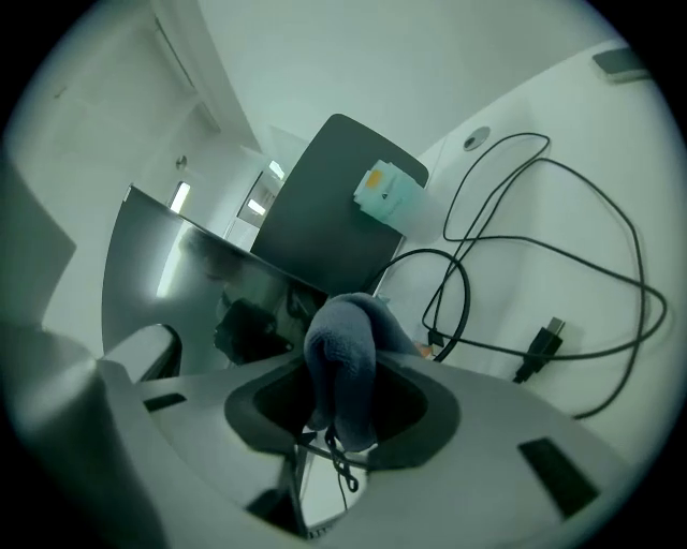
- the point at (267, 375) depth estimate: 67mm.
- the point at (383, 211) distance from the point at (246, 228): 2755mm.
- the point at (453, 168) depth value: 238mm.
